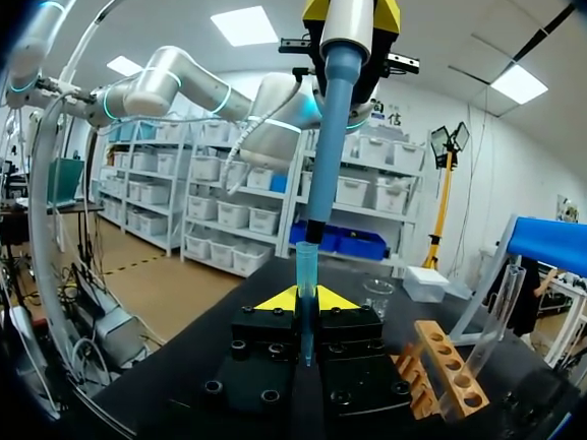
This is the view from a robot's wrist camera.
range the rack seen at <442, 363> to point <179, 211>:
2.81 metres
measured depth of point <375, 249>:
1.72 metres
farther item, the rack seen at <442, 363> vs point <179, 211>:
point <179, 211>
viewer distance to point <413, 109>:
2.02 metres
